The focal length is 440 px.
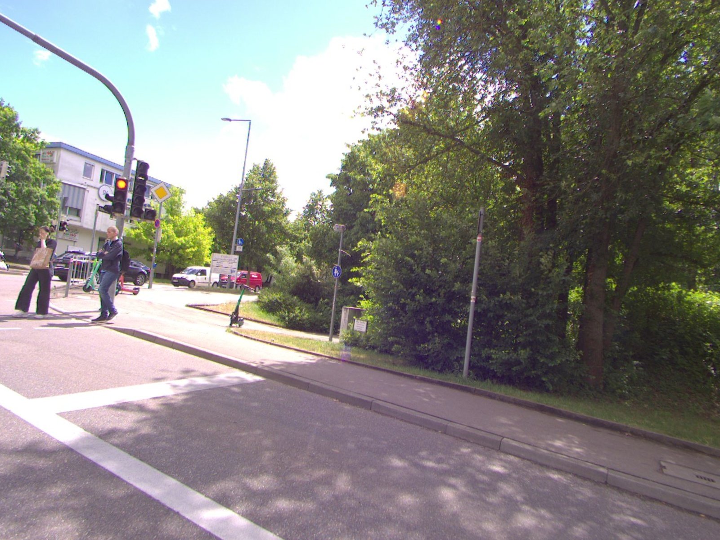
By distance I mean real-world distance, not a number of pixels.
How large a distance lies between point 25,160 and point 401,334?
34706 mm

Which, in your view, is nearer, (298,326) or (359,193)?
(298,326)

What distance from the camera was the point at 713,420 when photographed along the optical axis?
8.00m

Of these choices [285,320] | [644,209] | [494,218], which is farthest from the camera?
[285,320]

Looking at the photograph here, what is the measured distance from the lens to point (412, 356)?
9277mm

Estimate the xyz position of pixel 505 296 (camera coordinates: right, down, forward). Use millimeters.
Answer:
(2912, 518, 8946)

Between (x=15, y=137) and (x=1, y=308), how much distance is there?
3108 centimetres

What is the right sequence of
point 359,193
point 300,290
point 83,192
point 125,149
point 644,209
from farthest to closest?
point 83,192 > point 359,193 > point 300,290 > point 125,149 > point 644,209

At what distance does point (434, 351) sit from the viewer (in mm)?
8313

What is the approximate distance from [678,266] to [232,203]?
23.4 m

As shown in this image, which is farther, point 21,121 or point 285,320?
point 21,121

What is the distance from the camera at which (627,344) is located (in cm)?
1074

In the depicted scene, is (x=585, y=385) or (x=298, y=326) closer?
(x=585, y=385)

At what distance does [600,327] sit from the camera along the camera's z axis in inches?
356

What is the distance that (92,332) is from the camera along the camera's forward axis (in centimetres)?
805

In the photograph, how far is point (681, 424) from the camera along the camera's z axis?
22.5 ft

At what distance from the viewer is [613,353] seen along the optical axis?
9.59 m

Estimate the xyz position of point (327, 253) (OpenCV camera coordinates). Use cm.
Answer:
(-183, -89, 2529)

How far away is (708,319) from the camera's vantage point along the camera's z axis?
11.0m

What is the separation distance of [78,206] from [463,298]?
136ft

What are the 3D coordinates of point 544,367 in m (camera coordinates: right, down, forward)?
(3.42, 1.75, 8.26)

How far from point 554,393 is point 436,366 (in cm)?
218

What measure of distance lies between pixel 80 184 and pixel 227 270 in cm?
2441
